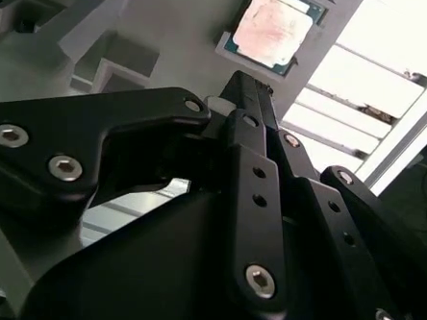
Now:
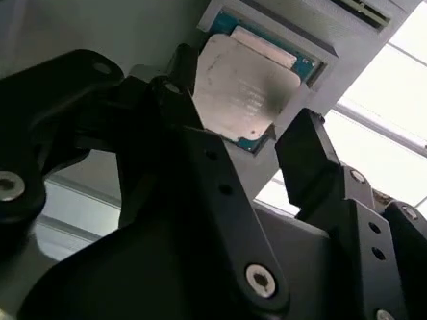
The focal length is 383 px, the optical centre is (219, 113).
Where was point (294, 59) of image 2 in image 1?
[308, 6]
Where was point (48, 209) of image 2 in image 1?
hidden
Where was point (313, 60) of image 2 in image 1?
[320, 7]
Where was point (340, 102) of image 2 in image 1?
[340, 38]
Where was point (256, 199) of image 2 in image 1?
[285, 118]
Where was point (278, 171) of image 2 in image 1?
[300, 95]
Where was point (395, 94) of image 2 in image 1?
[378, 32]
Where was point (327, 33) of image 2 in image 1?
out of view
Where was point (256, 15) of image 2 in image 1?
out of view
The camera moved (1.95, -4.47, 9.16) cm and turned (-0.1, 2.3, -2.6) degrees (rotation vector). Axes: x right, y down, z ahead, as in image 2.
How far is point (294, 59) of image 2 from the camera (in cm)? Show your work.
Match in image 1: (308, 6)
Lens distortion: small
With the camera's turn undone = (308, 6) rotated by (0.1, -2.3, 2.6) degrees = (297, 10)
Shift in y = 10 - 59 = -49 px
Pixels from centre = 10 - 113 = -103 px
Depth = (focal length * move down - pixels from centre * move ahead) / shift = (383 * (-4.47) - (-103) * 9.16) / (-49) = (-1712.01 - (-943.48)) / (-49) = -768.53 / (-49) = 15.7 cm
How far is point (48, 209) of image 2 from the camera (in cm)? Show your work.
Match in image 1: hidden, so can't triangulate
Depth by eye ~ 23.4 cm
